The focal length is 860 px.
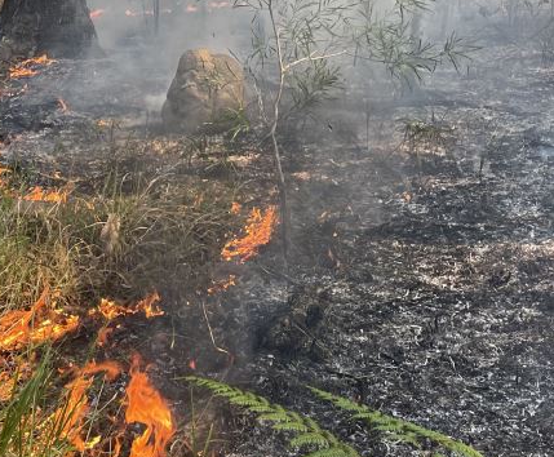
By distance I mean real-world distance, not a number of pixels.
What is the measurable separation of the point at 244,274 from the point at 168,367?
0.91 m

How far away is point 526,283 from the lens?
14.1 ft

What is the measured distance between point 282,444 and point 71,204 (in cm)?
200

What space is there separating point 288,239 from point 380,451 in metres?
1.69

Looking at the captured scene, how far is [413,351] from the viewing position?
3.70 metres

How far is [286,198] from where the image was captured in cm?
483

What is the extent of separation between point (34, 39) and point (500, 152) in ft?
15.1

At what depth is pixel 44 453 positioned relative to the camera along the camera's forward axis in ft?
8.18

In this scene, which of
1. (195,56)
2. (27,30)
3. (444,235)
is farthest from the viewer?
(27,30)

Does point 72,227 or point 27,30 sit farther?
point 27,30

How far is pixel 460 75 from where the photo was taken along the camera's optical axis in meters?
8.87

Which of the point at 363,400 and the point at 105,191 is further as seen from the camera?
the point at 105,191

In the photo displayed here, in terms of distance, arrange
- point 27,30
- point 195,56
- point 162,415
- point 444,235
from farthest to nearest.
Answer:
point 27,30 > point 195,56 > point 444,235 > point 162,415

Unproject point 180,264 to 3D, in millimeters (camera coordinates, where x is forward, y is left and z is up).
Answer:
(4345, 496, -179)

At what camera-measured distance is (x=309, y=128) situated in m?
6.53

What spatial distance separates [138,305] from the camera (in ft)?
13.1

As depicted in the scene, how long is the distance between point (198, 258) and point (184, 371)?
1.03 m

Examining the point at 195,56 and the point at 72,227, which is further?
the point at 195,56

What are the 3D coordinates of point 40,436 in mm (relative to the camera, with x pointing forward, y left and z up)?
(2654, 741, -653)

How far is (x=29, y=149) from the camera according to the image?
5.77m

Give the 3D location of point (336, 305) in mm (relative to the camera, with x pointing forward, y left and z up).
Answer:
(4042, -262, -348)

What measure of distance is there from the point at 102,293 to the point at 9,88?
3.78m

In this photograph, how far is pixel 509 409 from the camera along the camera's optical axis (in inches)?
131
